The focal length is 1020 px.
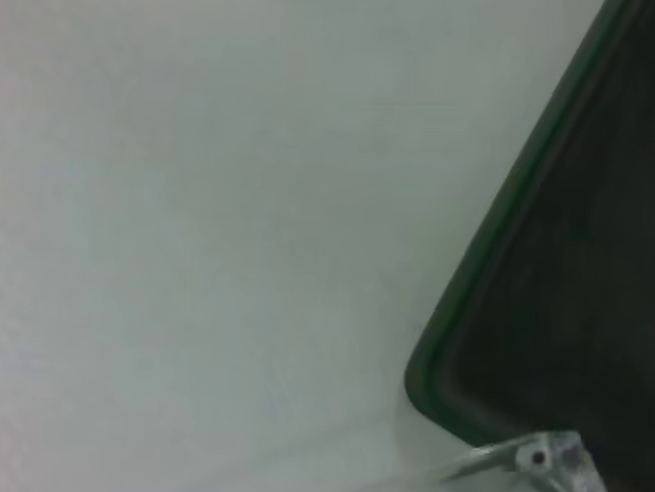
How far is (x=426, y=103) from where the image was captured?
20.4 centimetres

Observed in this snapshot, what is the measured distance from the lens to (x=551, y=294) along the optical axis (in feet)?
0.658

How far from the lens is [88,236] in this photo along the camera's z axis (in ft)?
0.604

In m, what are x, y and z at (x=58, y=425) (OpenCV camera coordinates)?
(-0.046, 0.031, 0.178)

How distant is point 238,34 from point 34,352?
0.230 ft

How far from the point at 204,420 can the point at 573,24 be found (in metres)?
0.112

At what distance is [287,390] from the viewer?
0.188 m

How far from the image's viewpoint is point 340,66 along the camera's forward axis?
0.201 metres

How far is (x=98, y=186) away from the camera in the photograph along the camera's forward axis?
0.186m

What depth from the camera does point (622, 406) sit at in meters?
0.200

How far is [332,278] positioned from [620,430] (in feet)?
0.213

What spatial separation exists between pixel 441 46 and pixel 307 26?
28mm

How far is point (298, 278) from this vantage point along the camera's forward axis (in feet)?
0.631

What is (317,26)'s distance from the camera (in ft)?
0.660

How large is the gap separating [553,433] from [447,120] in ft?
0.215

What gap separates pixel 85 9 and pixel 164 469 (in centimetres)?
8.4

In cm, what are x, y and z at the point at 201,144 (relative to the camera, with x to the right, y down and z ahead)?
(-2.3, -1.9, 19.2)

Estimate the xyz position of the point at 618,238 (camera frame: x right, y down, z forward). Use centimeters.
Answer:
(6.0, -0.2, 20.7)
